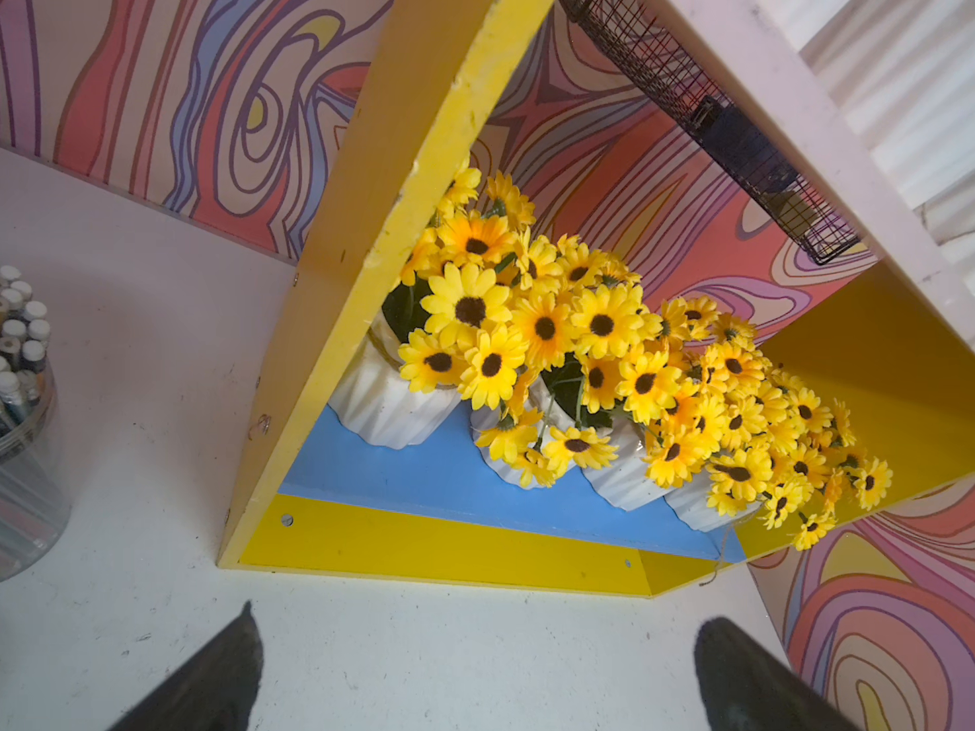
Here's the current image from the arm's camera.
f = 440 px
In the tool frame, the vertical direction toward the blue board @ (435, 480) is down.
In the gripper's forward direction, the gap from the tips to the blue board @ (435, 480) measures 19.1 cm.
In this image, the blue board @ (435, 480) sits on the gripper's left.
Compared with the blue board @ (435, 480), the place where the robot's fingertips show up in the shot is lower.
